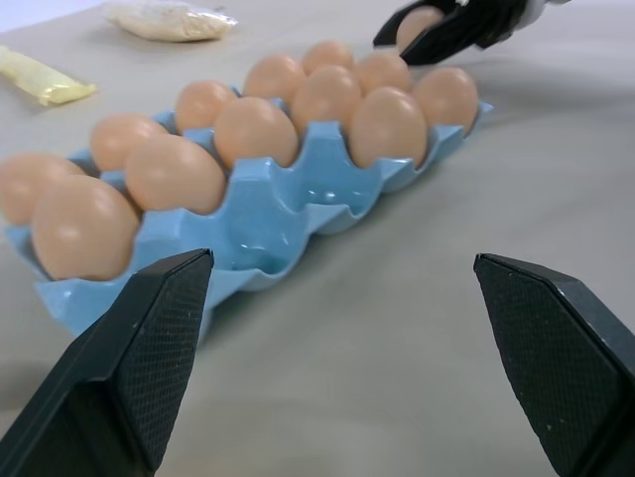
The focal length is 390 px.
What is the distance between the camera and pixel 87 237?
149mm

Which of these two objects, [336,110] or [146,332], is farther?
[336,110]

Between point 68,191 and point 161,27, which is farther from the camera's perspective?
point 161,27

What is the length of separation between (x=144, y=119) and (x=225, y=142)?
0.048 meters

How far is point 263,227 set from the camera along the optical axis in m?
0.174

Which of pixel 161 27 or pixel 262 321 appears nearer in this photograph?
pixel 262 321

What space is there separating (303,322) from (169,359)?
0.313 feet

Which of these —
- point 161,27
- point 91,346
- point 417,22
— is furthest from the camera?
point 161,27

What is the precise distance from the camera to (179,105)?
215mm

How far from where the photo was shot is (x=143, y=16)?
448mm

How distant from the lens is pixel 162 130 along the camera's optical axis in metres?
0.203

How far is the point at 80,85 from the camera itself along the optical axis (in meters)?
0.345

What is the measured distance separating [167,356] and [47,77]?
379mm

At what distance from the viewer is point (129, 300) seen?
0.225 feet

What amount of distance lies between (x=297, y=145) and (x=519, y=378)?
153 mm

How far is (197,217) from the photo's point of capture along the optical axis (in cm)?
16.4

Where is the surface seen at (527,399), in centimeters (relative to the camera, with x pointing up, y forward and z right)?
(-3.3, 8.0, 4.3)

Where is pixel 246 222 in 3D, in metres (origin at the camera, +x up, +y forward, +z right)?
(0.008, 0.175, -0.031)

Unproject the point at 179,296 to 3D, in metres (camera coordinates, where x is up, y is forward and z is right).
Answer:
(-0.011, 0.079, -0.028)

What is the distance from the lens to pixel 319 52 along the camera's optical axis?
0.257 m

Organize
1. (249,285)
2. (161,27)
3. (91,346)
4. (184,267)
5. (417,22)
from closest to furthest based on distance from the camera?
(91,346) → (184,267) → (249,285) → (417,22) → (161,27)

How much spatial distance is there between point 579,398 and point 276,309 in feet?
0.411

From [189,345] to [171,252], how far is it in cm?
7.5
